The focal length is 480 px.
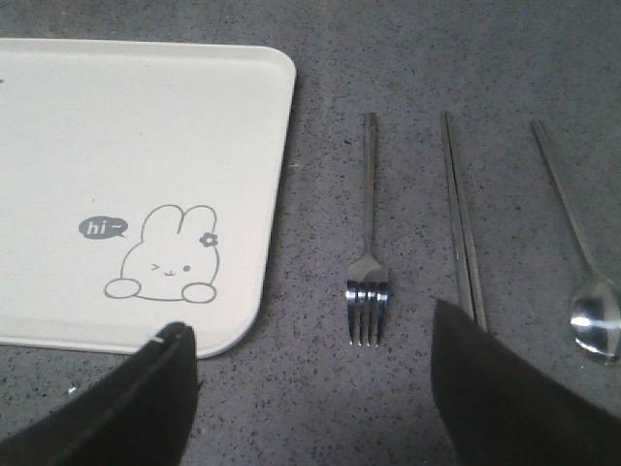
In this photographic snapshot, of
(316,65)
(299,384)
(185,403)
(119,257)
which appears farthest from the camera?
(316,65)

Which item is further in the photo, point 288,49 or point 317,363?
point 288,49

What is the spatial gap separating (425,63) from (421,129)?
7.8cm

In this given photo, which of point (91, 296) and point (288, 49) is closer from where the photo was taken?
point (91, 296)

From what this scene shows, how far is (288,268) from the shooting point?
0.296 meters

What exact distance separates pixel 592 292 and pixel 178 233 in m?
0.253

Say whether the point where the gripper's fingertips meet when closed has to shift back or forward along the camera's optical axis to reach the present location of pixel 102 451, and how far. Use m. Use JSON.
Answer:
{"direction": "back", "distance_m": 0.048}

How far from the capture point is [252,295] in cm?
28.0

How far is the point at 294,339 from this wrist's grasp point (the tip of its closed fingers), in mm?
158

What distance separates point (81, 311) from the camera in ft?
0.926

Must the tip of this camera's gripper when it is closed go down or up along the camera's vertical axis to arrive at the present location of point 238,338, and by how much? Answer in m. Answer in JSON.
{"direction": "down", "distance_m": 0.031}

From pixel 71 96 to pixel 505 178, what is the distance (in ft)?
1.114

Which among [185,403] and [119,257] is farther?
[119,257]

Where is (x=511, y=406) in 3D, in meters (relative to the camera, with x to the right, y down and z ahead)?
(0.033, 0.030, 0.077)

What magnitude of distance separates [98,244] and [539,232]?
28.1cm

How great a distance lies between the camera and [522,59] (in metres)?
0.403

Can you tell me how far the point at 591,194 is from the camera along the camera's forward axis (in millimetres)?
321

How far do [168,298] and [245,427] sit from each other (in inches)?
3.45

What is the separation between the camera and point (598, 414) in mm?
72

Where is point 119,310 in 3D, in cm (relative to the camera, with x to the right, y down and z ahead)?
(-11.0, 5.2, 28.2)

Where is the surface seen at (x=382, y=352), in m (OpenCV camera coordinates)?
(0.042, 0.072, 0.265)

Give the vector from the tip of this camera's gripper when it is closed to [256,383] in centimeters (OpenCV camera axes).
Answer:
(-3.0, 5.5, 14.1)

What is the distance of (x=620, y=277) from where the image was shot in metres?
0.285

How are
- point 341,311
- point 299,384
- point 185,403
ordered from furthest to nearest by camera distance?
point 341,311 > point 299,384 > point 185,403

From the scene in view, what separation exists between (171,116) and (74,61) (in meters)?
0.117

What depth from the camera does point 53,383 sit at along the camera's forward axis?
0.857 ft

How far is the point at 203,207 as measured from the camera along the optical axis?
1.058ft
